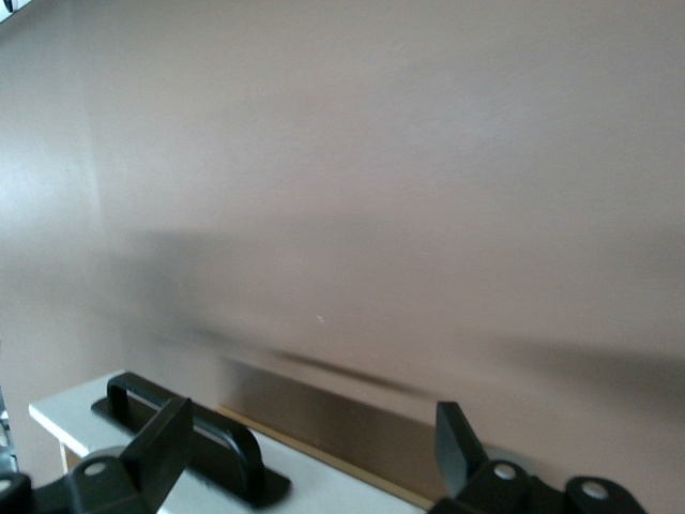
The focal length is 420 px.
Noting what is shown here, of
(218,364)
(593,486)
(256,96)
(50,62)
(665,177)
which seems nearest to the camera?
(593,486)

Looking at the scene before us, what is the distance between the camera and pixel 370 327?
0.34 metres

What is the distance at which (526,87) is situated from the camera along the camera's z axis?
0.784 ft

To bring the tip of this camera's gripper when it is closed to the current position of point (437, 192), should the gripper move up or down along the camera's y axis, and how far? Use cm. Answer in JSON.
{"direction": "up", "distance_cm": 10.5}

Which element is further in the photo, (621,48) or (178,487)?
(178,487)

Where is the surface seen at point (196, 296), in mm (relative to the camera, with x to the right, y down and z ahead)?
(-175, 44, 486)

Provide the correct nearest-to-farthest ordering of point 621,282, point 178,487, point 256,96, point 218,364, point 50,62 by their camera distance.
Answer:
point 621,282 < point 178,487 < point 256,96 < point 218,364 < point 50,62

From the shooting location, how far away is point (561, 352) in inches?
10.06

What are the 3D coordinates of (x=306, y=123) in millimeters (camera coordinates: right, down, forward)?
(-32, -110, 339)

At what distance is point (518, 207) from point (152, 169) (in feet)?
1.35

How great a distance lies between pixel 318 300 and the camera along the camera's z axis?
369 mm

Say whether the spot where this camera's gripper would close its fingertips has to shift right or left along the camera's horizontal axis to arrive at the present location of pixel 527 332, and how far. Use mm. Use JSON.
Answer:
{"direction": "right", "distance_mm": 128}

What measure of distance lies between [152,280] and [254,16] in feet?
1.15

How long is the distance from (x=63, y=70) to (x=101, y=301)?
0.34 metres

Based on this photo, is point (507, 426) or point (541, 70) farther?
point (507, 426)

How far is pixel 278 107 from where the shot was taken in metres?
0.35

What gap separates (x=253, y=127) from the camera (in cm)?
37.5

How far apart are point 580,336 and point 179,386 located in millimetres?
494

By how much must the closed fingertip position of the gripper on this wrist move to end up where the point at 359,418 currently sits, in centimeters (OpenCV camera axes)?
(2.3, 8.2, 20.4)

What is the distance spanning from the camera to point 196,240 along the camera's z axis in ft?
1.52

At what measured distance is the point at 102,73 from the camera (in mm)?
511

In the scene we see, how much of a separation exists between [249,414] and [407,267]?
0.28m

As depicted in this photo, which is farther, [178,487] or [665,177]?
[178,487]

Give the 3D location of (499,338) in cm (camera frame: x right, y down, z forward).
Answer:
(10.3, 5.4, 27.7)

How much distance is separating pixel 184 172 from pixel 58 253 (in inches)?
16.60

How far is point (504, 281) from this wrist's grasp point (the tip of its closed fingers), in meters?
0.16

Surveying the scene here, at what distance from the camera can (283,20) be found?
13.10 inches
